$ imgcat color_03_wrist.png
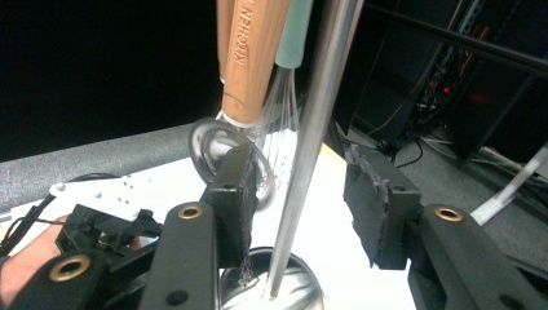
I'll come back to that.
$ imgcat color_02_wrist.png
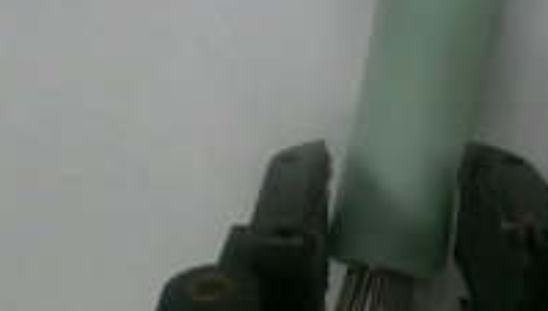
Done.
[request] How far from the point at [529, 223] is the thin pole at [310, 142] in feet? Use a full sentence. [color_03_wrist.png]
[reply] As the crow flies, the thin pole at [310, 142] to the point at [529, 223] is 5.8 feet.
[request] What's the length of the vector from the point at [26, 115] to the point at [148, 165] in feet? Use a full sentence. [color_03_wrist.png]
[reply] Going straight from the point at [26, 115] to the point at [148, 165] covers 1.5 feet.
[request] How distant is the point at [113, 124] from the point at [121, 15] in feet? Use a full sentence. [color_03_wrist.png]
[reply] The distance separating the point at [121, 15] and the point at [113, 124] is roughly 1.5 feet.
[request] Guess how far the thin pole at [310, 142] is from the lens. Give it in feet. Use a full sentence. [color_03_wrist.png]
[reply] The distance between the lens and the thin pole at [310, 142] is 0.6 feet.
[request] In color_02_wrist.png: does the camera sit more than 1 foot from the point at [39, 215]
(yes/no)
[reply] No
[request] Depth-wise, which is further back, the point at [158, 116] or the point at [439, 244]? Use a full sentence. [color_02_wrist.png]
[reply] Looking at the point at [158, 116] and the point at [439, 244], the one further back is the point at [158, 116].
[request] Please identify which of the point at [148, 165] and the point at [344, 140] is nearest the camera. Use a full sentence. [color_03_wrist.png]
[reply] In the comparison between the point at [148, 165] and the point at [344, 140], the closer to the camera is the point at [148, 165].
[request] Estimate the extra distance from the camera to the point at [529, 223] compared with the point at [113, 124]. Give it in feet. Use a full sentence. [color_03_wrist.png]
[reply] Compared with the point at [113, 124], the point at [529, 223] is farther from the lens by 0.6 feet.
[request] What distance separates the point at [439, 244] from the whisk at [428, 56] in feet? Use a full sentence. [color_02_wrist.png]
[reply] Going straight from the point at [439, 244] to the whisk at [428, 56] covers 0.1 feet.
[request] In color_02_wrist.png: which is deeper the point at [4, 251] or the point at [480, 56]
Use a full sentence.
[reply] Of the two, the point at [4, 251] and the point at [480, 56], the farther is the point at [4, 251].
